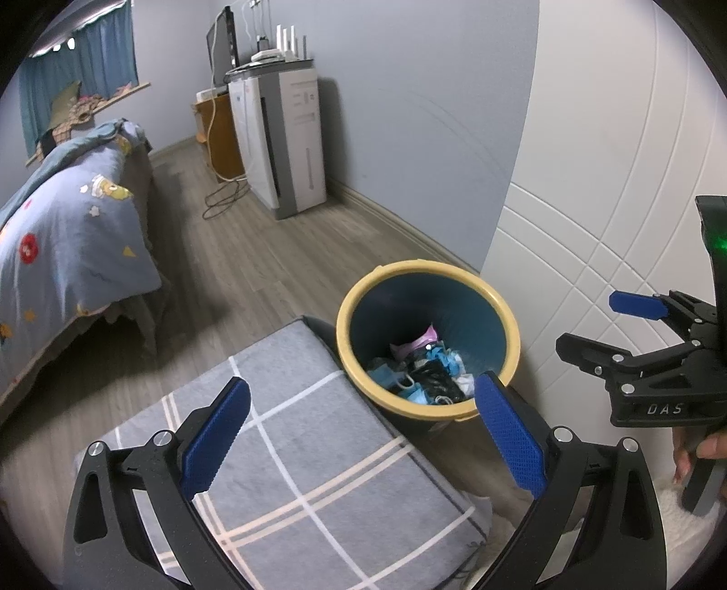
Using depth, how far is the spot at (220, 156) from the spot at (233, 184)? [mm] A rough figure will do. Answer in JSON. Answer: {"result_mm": 192}
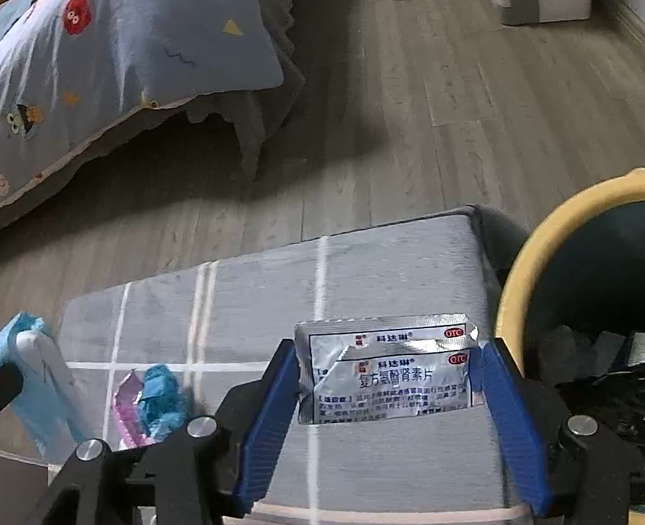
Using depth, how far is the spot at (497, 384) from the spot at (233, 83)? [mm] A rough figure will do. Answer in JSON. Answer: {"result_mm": 652}
